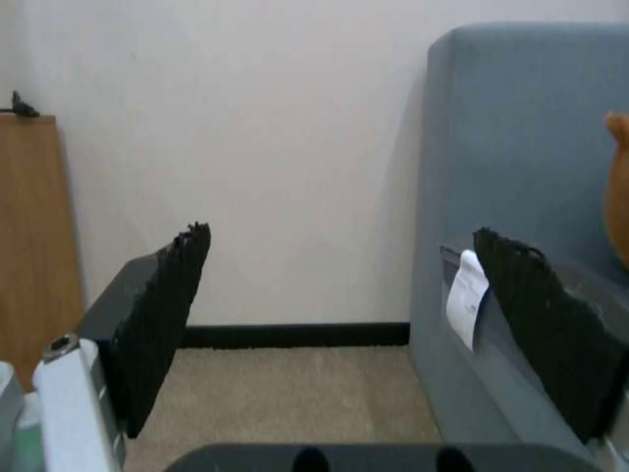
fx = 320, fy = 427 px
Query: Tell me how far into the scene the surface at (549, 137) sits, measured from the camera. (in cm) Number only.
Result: 60.4
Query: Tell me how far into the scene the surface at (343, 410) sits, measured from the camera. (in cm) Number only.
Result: 67.0
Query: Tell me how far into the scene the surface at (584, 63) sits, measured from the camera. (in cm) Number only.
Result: 59.1
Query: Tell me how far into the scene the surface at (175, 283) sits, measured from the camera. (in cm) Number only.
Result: 9.8
